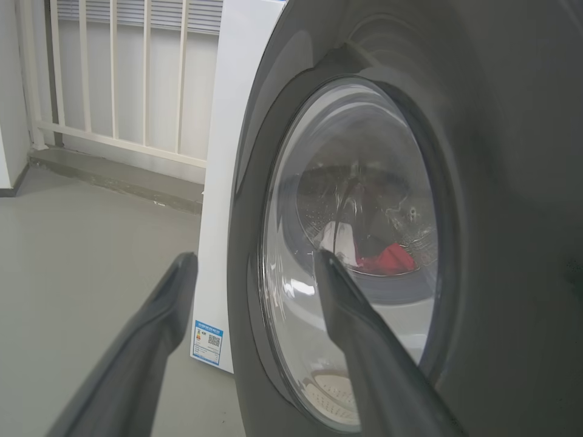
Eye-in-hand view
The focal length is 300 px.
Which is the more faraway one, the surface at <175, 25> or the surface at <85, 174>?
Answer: The surface at <85, 174>
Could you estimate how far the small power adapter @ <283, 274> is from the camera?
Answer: This image doesn't seem to have a small power adapter in it.
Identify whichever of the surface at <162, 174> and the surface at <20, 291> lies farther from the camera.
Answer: The surface at <162, 174>
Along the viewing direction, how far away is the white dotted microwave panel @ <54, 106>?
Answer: The camera can't see the white dotted microwave panel from here.
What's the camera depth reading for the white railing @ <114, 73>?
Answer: 1.182 m
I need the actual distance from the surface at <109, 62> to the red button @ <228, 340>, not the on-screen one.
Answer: There isn't a red button in this view.
